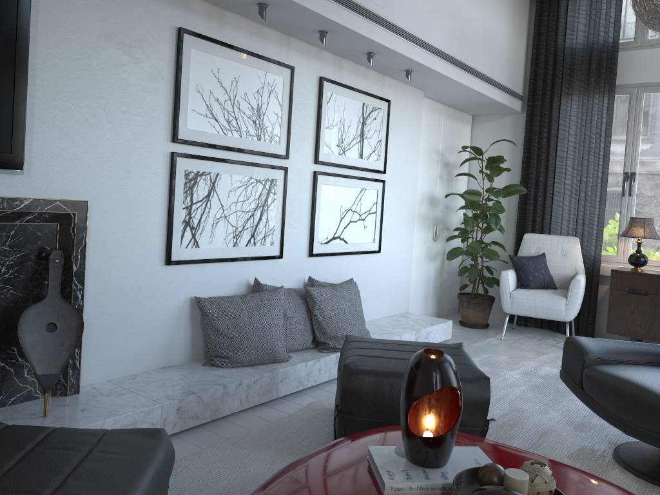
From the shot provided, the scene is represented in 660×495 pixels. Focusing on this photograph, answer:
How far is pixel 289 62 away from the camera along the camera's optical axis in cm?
321

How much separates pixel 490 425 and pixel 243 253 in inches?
57.8

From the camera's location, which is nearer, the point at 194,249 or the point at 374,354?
the point at 374,354

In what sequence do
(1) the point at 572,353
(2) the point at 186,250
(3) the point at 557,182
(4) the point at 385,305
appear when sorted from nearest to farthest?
(1) the point at 572,353 → (2) the point at 186,250 → (4) the point at 385,305 → (3) the point at 557,182

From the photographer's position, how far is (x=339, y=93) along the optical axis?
3567mm

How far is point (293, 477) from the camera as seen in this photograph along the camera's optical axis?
1410mm

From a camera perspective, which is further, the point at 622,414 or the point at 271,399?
the point at 271,399

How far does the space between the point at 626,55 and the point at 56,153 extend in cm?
438

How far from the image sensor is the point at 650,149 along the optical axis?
4.56m

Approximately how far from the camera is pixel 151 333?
261 cm

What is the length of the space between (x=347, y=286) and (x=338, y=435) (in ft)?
4.49

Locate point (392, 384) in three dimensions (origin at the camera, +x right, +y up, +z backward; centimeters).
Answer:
(23, -58, -209)

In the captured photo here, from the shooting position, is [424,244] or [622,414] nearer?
[622,414]

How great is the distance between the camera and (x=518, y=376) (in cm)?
342

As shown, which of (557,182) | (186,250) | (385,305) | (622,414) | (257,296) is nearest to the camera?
(622,414)

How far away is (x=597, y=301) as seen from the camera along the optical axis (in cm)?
466

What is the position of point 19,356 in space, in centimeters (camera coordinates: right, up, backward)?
(-115, -49, -211)

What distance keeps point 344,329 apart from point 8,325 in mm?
1696

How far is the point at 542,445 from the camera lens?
2404 mm

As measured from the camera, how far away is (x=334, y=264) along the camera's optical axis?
145 inches

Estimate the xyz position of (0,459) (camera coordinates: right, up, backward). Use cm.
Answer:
(-71, -50, -123)

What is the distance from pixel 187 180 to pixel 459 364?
1468 millimetres

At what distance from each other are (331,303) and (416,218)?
1.75m
